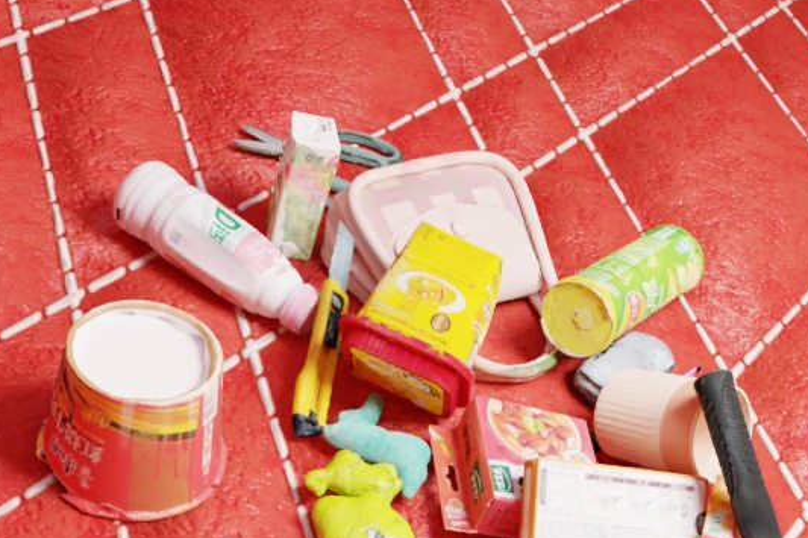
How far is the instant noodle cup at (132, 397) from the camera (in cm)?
100.9
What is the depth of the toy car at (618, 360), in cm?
125.6
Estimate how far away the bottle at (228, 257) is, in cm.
118.6
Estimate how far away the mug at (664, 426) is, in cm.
116.1
